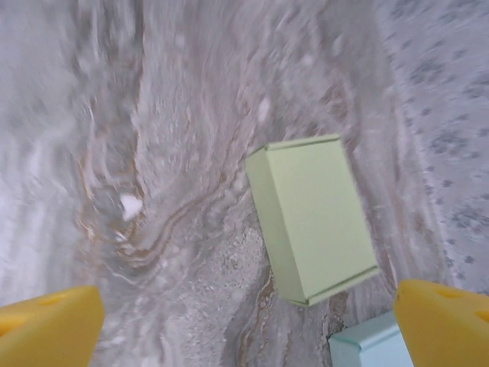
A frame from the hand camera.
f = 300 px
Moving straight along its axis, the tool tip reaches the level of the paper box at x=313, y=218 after eighteen centimetres.
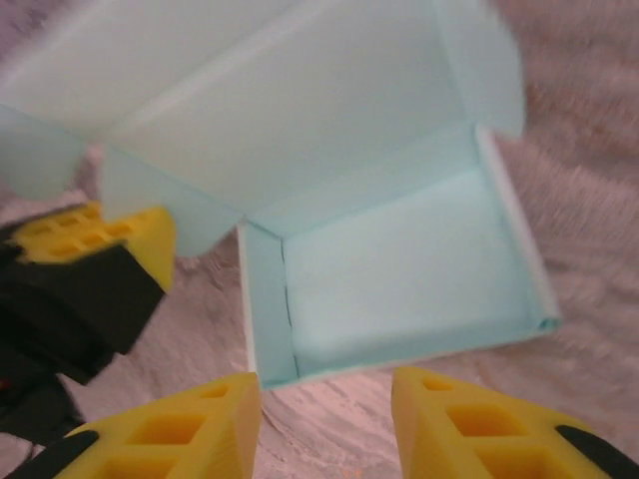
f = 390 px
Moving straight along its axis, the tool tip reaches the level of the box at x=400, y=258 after fourteen centimetres.
